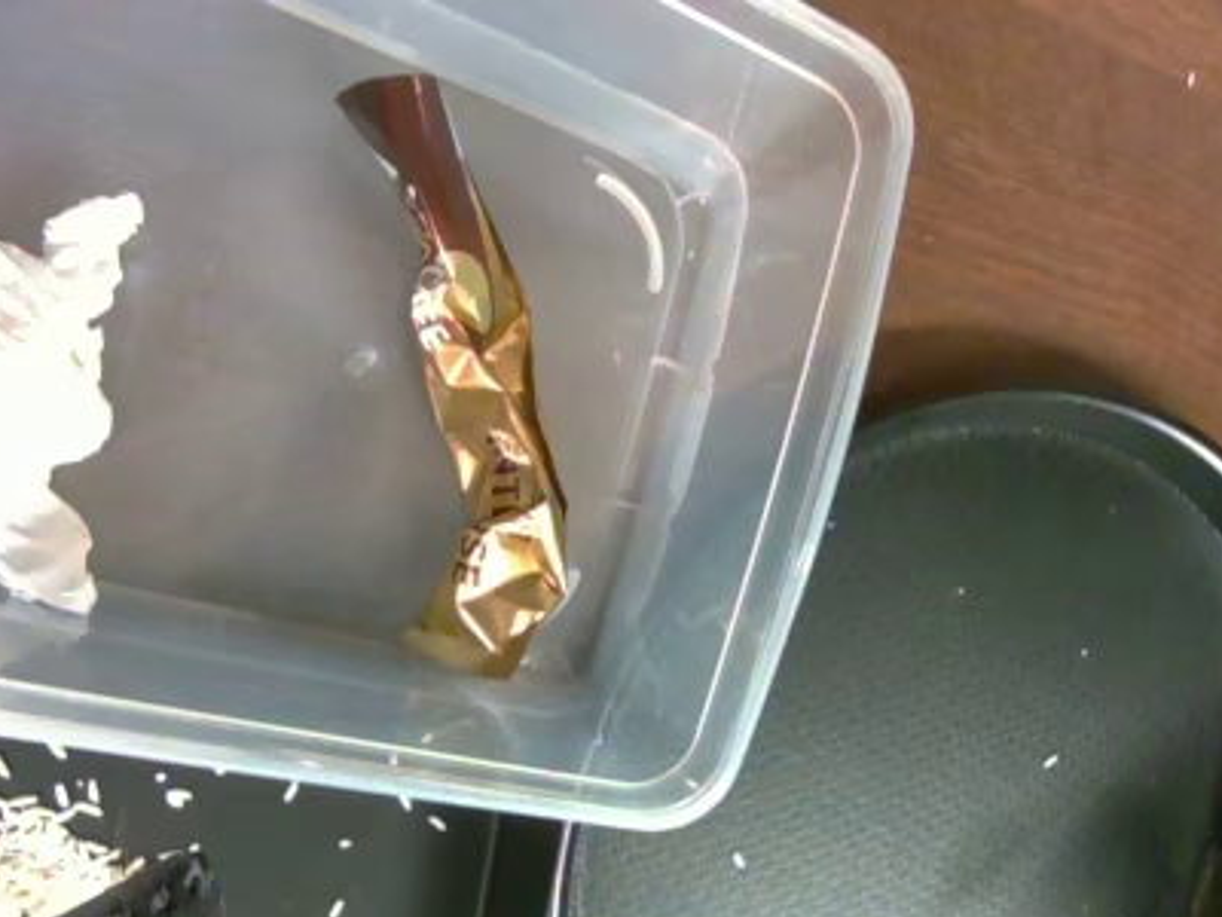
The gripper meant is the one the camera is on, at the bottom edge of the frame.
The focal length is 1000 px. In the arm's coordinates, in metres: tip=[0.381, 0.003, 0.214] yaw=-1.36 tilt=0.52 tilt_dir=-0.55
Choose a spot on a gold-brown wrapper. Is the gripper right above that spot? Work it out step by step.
Gold-brown wrapper: at (502, 594)
Going straight down, the gripper lands at: (453, 614)
Error right in the picture ~ 0.014 m
Error up in the picture ~ 0.006 m
Picture right, in the arm's axes = (cos(yaw), sin(yaw)) = (cos(-1.36), sin(-1.36)) = (0.209, -0.978)
Picture up, in the arm's axes = (-sin(yaw), cos(yaw)) = (0.978, 0.209)
Move = error right * picture right + error up * picture up = 0.014 * (0.209, -0.978) + 0.006 * (0.978, 0.209) = (0.009, -0.012) m
Goal = tip + move = (0.381, 0.003) + (0.009, -0.012) = (0.390, -0.009) m
Length of the move = sqrt(0.009**2 + (-0.012)**2) = 0.015 m
Lined up (within 0.02 m)? 0.015 < 0.02, so yes
